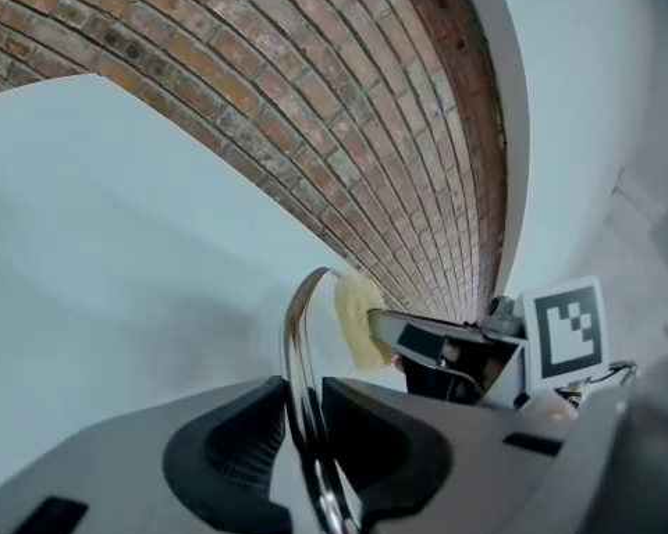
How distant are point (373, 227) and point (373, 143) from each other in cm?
29.0

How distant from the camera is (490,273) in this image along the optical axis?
1.417 meters

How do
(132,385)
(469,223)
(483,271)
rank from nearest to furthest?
(132,385), (469,223), (483,271)

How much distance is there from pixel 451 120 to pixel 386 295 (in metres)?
0.849

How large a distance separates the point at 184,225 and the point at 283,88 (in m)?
0.393

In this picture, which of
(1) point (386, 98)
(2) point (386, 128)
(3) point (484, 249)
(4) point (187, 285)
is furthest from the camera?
(3) point (484, 249)

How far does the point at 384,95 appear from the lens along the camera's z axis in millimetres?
439

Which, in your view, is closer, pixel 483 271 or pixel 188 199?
pixel 188 199

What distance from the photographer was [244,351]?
0.170 m

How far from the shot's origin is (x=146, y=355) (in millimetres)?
94

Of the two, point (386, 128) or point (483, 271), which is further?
point (483, 271)

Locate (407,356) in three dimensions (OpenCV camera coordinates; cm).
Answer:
(6.2, 7.3, 16.5)

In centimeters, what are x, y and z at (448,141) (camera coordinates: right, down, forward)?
(36.3, -38.6, 57.8)

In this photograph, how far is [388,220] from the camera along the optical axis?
743mm

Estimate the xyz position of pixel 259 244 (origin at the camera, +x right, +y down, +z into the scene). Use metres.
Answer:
(-0.106, -0.034, 0.288)

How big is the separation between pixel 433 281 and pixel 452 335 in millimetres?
1162

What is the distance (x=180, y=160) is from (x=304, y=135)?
1.037 ft

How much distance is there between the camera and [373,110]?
18.10 inches

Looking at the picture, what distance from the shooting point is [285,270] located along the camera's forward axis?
1.024 feet

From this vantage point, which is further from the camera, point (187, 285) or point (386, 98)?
point (386, 98)

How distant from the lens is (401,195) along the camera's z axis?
0.679 m

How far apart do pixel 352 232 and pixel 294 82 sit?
0.479 m

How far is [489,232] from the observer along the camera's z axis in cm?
101.7
